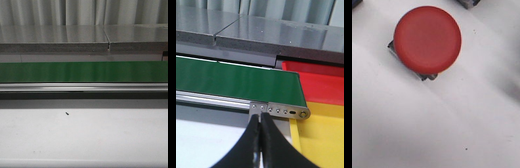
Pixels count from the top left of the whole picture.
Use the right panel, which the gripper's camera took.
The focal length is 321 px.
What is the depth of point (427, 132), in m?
0.25
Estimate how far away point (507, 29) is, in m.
0.26
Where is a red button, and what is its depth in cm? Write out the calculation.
Position in the image: (427, 39)
Endpoints: (403, 16), (452, 65)
Apparent span = sqrt((452 - 403)**2 + (65 - 16)**2) = 69 px
Physical span ~ 3.8 cm
Depth = focal length * physical span / apparent span = 321 * 3.8 / 69 = 17.7 cm
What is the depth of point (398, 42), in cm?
17.6
